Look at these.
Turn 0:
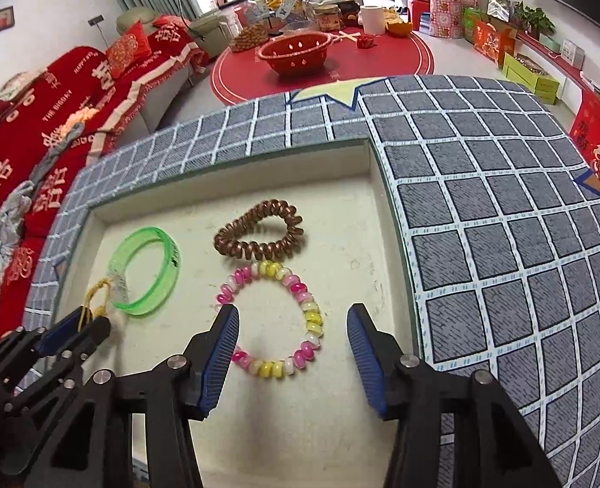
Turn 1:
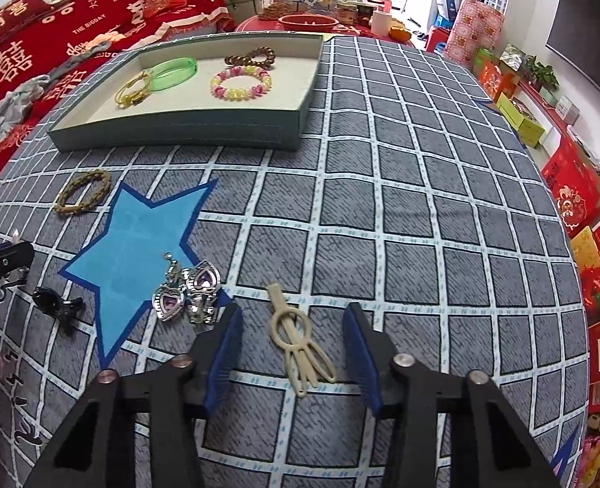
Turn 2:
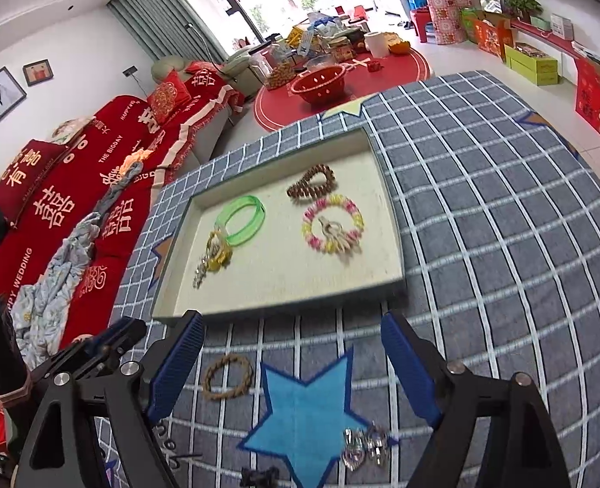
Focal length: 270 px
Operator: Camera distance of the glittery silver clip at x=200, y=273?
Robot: The glittery silver clip at x=200, y=273 appears at a camera distance of 322 millimeters.
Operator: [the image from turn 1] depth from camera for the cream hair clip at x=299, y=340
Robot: The z-distance from the camera to the cream hair clip at x=299, y=340 is 120 millimeters.
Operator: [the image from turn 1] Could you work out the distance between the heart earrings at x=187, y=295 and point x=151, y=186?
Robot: The real-world distance between the heart earrings at x=187, y=295 and point x=151, y=186 is approximately 93 millimeters.
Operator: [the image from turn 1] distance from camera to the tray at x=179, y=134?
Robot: Along the camera's viewing axis, the tray at x=179, y=134 is 180 millimeters out.
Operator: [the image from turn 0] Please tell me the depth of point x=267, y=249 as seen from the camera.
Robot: In camera coordinates, point x=267, y=249 has a depth of 165 millimeters.
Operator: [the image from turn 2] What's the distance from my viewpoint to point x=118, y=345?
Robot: Point x=118, y=345 is at a depth of 155 millimeters.
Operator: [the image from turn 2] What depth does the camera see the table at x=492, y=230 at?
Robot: The table at x=492, y=230 lies at roughly 191 millimeters from the camera.
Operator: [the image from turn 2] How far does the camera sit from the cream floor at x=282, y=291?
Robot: From the lens, the cream floor at x=282, y=291 is about 258 millimeters away.
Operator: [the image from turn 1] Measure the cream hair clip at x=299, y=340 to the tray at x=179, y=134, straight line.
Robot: The real-world distance between the cream hair clip at x=299, y=340 and the tray at x=179, y=134 is approximately 173 millimeters.
